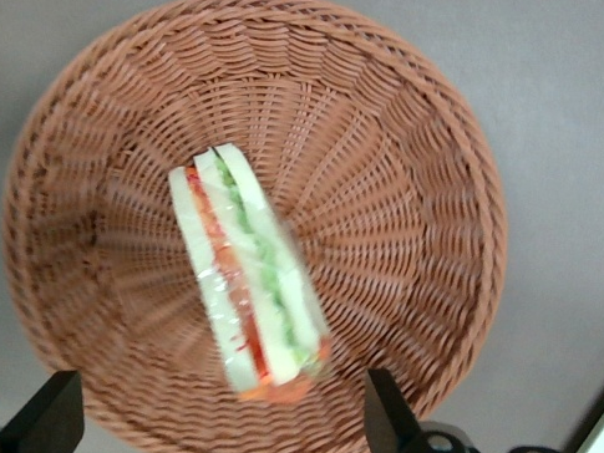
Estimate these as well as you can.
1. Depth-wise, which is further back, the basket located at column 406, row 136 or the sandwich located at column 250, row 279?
The basket.
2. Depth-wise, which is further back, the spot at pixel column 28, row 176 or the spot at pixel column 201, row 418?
The spot at pixel column 201, row 418.
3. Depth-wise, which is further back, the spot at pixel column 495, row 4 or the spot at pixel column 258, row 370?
The spot at pixel column 495, row 4.
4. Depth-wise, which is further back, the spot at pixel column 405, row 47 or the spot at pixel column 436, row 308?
The spot at pixel column 436, row 308.
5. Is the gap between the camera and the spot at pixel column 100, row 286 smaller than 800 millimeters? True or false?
True.
